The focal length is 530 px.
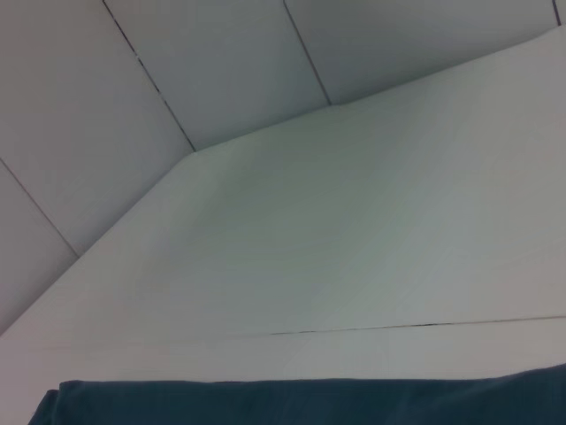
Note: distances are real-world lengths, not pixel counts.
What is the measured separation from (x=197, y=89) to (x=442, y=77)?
503 millimetres

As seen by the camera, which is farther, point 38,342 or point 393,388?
point 38,342

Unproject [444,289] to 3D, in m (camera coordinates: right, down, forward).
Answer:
(0.126, 0.060, 0.432)

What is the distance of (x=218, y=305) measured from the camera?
58.5 centimetres

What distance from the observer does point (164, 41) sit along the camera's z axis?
1065 millimetres

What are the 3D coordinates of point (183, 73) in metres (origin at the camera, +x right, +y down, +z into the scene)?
(-0.212, -0.287, 1.096)

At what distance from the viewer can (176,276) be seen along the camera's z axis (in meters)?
0.701

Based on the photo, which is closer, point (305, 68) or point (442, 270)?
point (442, 270)

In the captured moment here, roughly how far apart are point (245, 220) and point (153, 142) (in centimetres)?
48.1

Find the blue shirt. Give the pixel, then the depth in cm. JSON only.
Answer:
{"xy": [302, 403], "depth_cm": 39.9}

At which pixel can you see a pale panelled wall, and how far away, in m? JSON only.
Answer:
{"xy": [178, 70], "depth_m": 1.097}

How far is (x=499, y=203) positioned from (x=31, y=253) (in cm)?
75.9

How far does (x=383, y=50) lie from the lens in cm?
90.1

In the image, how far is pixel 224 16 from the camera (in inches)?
38.49

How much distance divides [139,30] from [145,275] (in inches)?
22.03

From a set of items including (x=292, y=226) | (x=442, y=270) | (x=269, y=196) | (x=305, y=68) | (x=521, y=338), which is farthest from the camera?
(x=305, y=68)

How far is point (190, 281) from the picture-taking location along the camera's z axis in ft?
2.202

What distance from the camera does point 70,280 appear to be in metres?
0.890

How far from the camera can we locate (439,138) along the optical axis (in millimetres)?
669
